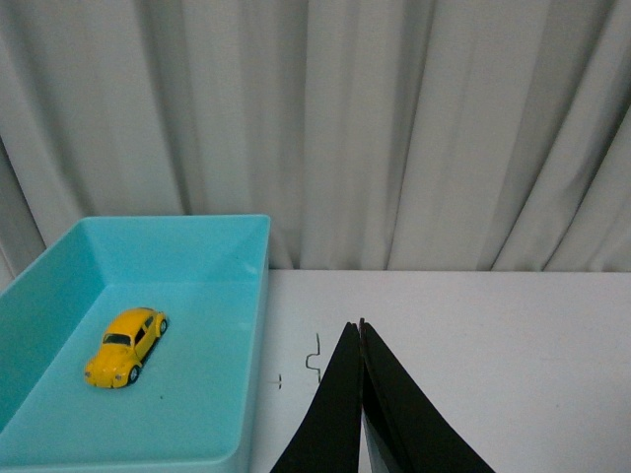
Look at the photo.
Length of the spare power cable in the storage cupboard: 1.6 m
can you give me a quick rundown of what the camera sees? A small yellow toy car sits inside a turquoise bin on the left of a white tabletop. A dark, pointed gripper reaches in from the bottom of the frame, and a pale grey curtain hangs behind the table.
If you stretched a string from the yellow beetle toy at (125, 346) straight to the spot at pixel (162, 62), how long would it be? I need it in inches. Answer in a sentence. The distance of the yellow beetle toy at (125, 346) from the spot at pixel (162, 62) is about 12.0 inches.
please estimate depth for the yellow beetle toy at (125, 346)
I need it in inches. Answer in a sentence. The distance between the lens and the yellow beetle toy at (125, 346) is 15.6 inches.
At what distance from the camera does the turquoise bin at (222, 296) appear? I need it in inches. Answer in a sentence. From the lens, the turquoise bin at (222, 296) is about 20.3 inches away.
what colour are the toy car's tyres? Black
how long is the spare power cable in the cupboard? The spare power cable is 1.6 m long.
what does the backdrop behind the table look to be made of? Fabric
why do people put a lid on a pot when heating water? A lid traps heat and steam, so the water boils faster and uses less energy.
